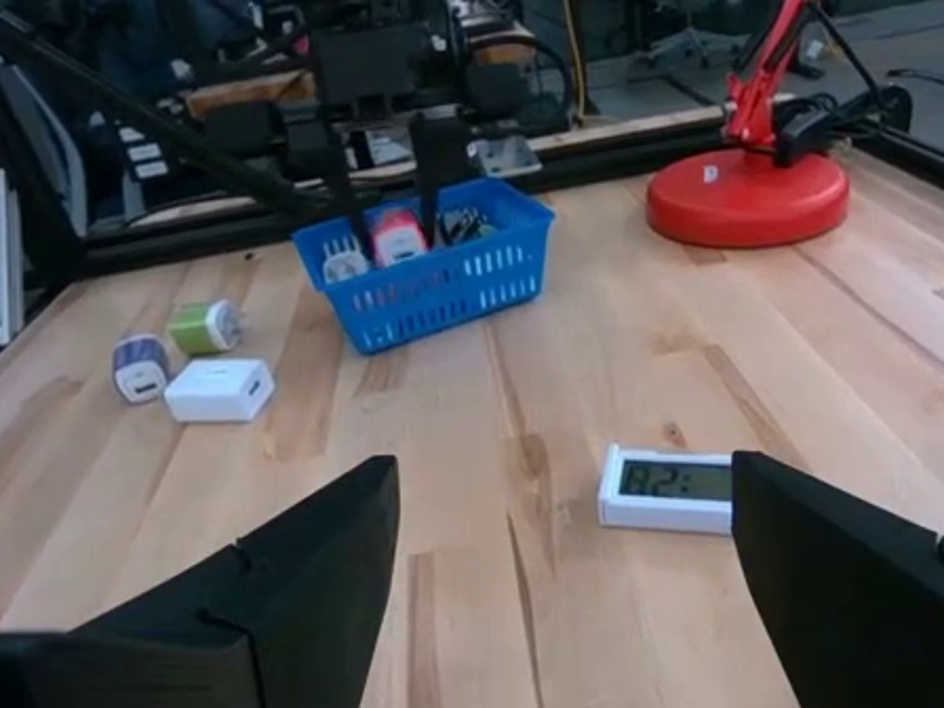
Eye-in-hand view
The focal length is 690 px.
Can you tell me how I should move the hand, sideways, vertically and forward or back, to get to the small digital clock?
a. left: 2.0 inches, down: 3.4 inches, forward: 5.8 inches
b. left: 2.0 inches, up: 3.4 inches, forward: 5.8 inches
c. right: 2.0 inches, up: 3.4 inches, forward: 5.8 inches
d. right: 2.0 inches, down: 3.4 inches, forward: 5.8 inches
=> d
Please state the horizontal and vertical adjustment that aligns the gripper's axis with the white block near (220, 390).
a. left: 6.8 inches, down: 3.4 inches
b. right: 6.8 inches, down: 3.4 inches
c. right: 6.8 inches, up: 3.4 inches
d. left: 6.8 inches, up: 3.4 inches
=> a
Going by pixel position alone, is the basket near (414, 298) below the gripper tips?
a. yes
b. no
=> b
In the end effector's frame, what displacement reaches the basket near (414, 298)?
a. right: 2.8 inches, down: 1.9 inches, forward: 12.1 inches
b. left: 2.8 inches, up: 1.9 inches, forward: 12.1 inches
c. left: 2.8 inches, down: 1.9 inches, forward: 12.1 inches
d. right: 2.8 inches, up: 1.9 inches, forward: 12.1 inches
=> c
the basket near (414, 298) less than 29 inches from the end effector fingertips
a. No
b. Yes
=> b
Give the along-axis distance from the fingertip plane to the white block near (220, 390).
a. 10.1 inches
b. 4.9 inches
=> a
